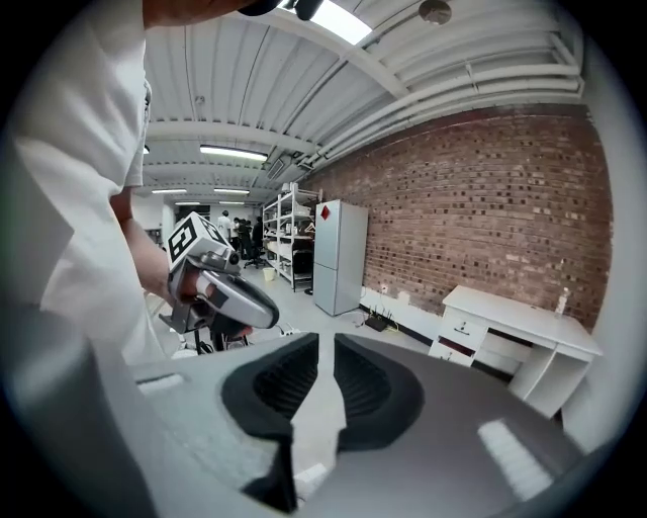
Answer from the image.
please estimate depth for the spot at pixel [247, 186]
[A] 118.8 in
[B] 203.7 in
[B] 203.7 in

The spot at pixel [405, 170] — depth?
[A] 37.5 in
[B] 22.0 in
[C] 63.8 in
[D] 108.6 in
[C] 63.8 in

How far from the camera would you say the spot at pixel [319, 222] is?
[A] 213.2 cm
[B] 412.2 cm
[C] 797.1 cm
[A] 213.2 cm

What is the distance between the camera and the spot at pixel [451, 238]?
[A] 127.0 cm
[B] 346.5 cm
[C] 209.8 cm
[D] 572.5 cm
[A] 127.0 cm

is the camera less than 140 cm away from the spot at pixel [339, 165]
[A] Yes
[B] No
[B] No

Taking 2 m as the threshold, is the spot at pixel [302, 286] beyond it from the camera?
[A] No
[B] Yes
[B] Yes

